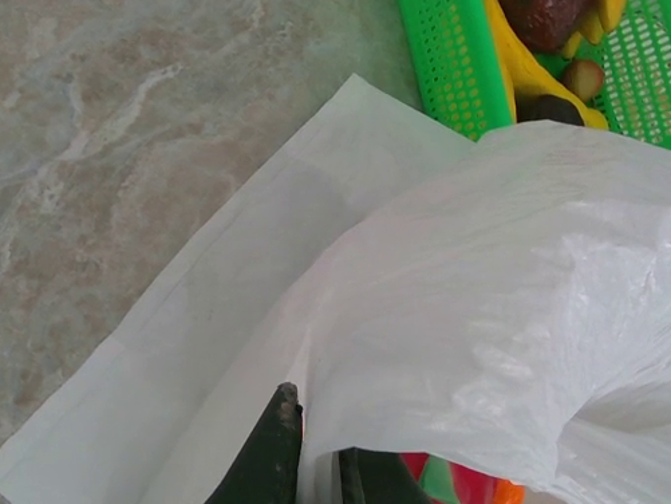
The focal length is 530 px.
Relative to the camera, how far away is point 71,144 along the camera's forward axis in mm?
276

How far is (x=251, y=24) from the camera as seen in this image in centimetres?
34.3

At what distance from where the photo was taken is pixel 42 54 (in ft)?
0.902

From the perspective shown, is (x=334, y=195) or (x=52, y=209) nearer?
(x=52, y=209)

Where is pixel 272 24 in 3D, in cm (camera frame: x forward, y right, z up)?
(35.2, -4.3, 15.6)

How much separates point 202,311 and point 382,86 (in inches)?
8.45

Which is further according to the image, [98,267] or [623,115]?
[623,115]

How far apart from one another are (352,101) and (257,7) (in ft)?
0.300

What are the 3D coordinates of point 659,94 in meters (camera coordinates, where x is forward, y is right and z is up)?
(0.457, 0.279, 0.136)

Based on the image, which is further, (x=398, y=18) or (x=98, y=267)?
(x=398, y=18)

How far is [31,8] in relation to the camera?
0.904 ft

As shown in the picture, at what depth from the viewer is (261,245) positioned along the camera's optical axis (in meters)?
0.324

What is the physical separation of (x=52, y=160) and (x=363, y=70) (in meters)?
0.224

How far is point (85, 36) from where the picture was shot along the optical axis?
28.8 cm

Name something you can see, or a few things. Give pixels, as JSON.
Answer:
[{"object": "red fruit", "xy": [466, 496]}, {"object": "white film", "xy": [527, 295]}]

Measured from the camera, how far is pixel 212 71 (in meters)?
0.324

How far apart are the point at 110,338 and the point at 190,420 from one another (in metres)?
0.062

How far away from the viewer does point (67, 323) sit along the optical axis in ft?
0.863
